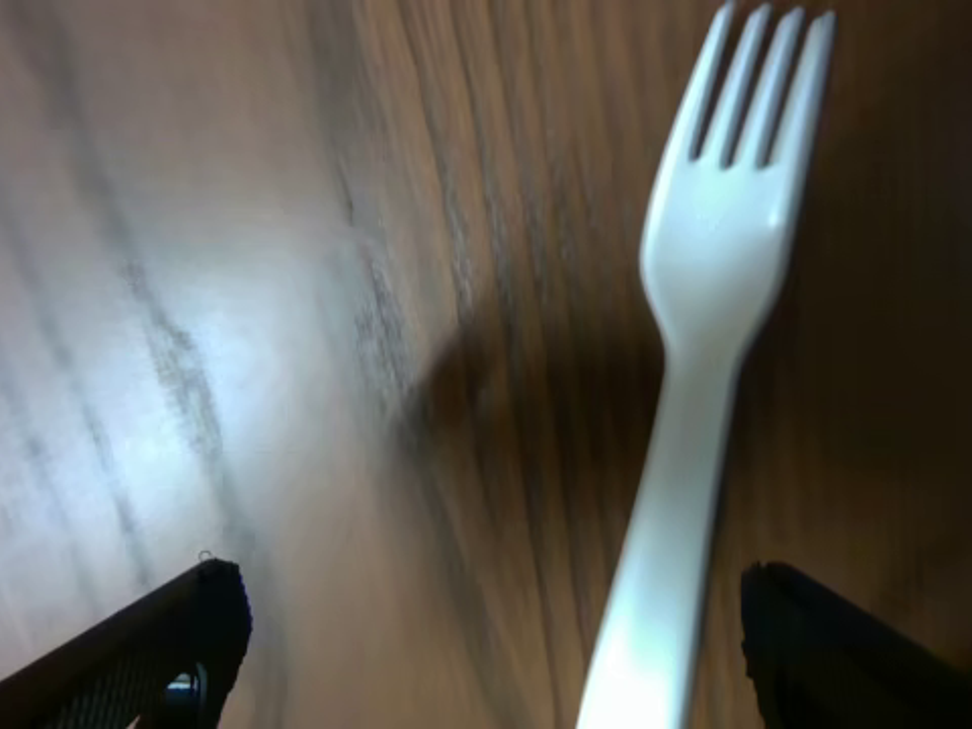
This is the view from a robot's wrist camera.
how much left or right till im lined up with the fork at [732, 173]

right by 1.8 inches

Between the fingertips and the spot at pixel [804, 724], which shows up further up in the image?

the fingertips

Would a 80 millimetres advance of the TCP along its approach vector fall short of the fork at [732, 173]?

no

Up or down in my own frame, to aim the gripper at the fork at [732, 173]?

up

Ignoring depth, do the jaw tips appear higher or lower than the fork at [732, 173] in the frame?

lower

